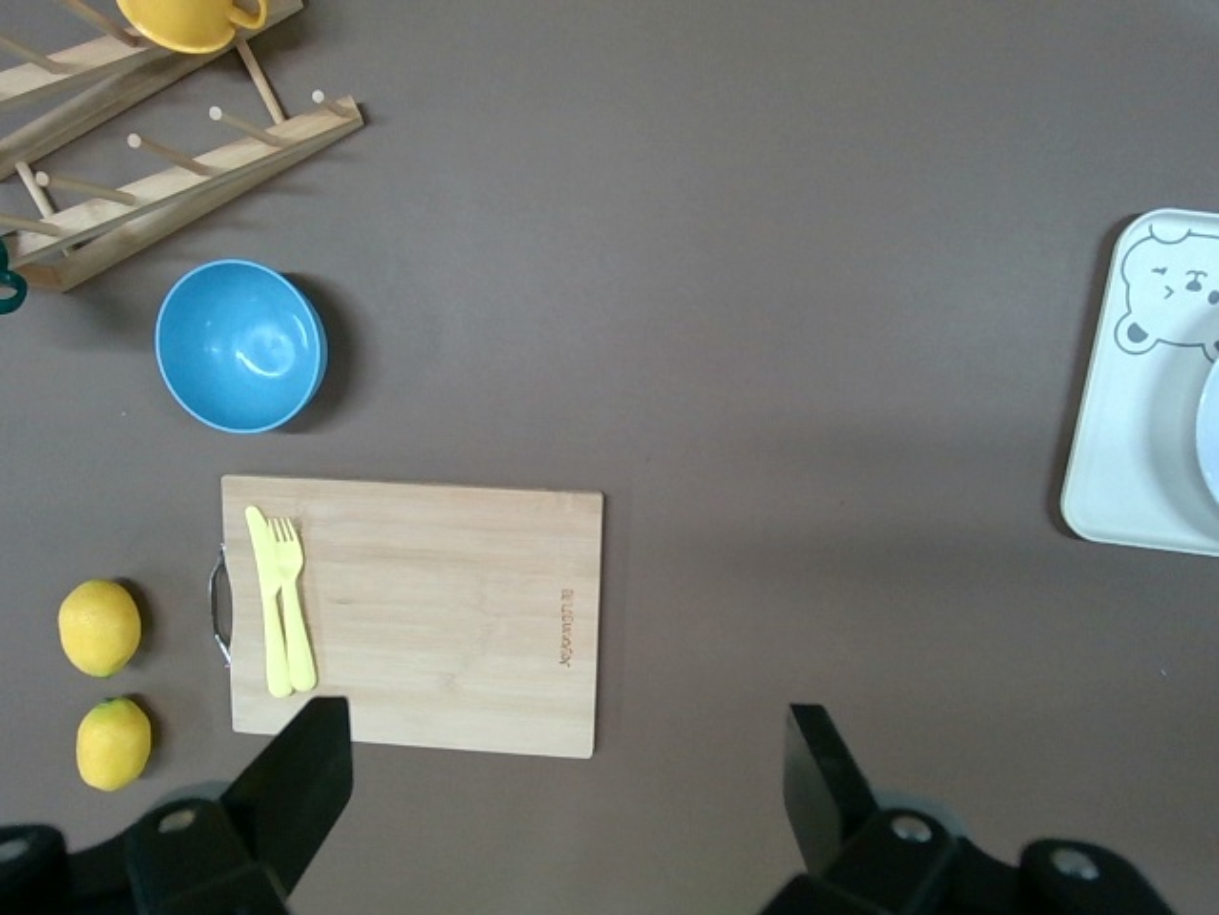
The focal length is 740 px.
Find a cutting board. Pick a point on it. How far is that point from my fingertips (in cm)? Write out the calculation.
Where the fingertips would meet: pixel (569, 745), depth ≈ 16.4 cm
Cutting board: pixel (450, 609), depth ≈ 64.2 cm
Ahead = object depth − fingertip depth = 64.2 − 16.4 = 47.8 cm
Right of the fingertips ≈ -13.3 cm
Down from the fingertips ≈ 6.2 cm
Distance = √(ahead² + right² + down²) = √(47.8² + (-13.3)² + 6.2²) = 50.0 cm
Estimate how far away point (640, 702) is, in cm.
65.7
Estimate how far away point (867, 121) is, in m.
0.58
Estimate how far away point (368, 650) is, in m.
0.65
